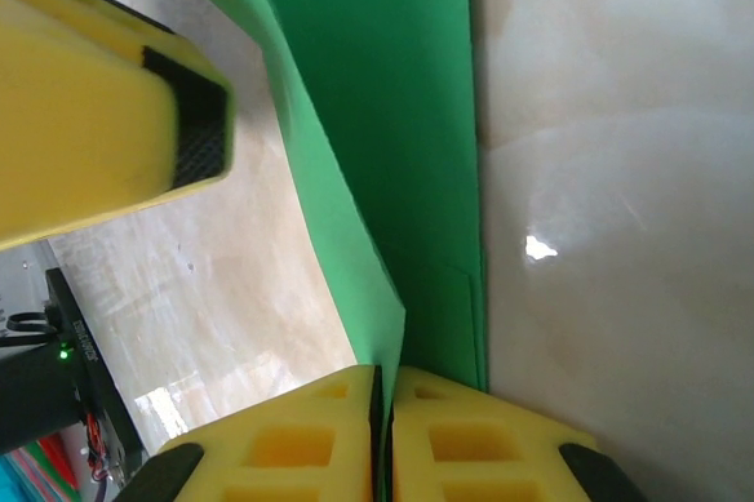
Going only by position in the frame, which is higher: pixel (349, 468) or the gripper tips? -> the gripper tips
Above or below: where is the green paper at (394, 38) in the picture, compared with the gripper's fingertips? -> above
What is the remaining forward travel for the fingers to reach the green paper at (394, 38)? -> 1.2 centimetres
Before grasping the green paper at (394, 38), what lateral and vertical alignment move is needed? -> right by 0.1 centimetres, up by 6.1 centimetres
